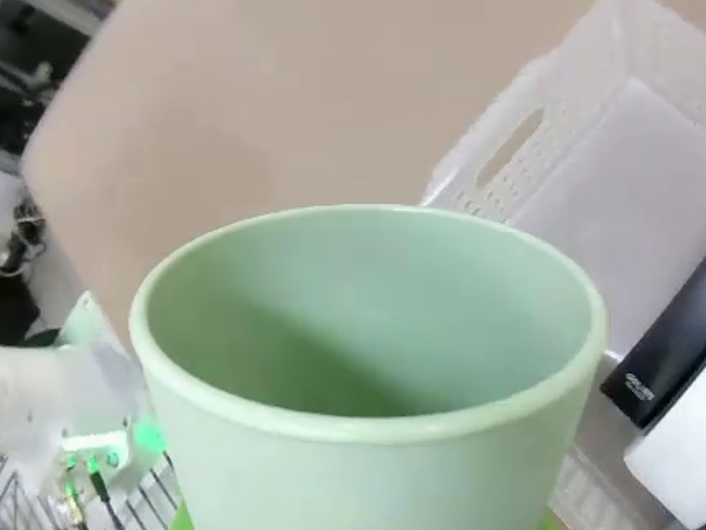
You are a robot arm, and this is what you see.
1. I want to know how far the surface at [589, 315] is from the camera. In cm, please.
I'd estimate 8.8 centimetres.
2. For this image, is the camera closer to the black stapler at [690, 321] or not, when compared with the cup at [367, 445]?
no
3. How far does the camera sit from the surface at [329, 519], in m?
Close to 0.071 metres.
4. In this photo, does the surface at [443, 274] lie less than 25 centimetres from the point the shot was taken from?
yes
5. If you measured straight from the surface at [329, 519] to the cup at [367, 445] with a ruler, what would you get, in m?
About 0.015 metres apart.
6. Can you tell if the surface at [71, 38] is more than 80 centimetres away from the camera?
yes
